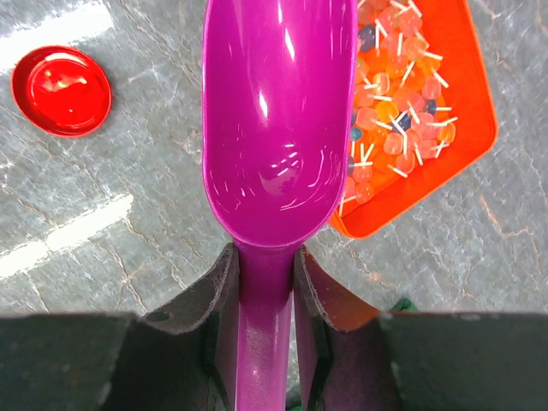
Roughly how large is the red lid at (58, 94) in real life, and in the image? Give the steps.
Real size ≈ 6.4 cm
Edge pixels: (31, 121), (93, 60)
Apparent size = √((93 - 31)² + (121 - 60)²) = 87 px
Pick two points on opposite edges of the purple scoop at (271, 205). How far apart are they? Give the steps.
Real size ≈ 4.9 cm
Edge pixels: (211, 205), (336, 205)
Apparent size = 336 - 211 = 125 px
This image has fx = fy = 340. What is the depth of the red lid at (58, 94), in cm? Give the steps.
Distance from the camera = focal length · real size / apparent size = 340 · 6.4 / 87 = 25.0 cm
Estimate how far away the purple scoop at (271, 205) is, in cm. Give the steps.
Distance from the camera = focal length · real size / apparent size = 340 · 4.9 / 125 = 13.3 cm
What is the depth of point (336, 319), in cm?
7.1
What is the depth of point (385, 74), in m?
0.32
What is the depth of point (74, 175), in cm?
27.3
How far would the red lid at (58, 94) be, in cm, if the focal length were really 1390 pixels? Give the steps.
Distance from the camera = focal length · real size / apparent size = 1390 · 6.4 / 87 = 102.3 cm
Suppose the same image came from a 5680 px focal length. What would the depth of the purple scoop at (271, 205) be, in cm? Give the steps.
Distance from the camera = focal length · real size / apparent size = 5680 · 4.9 / 125 = 222.7 cm
